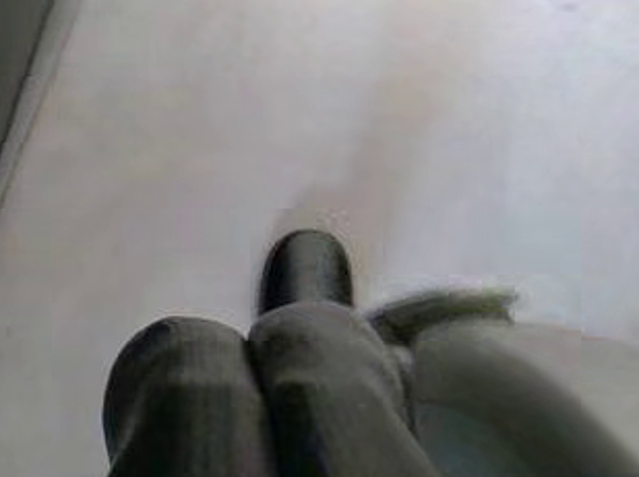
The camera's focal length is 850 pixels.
The camera sees the spot at column 453, row 217 at a depth of 25.7 in.
The spot at column 23, row 372 is at a depth of 23.9 in.
The direct distance between the spot at column 333, row 65 and the spot at column 50, row 347 works out to 11.8 in.
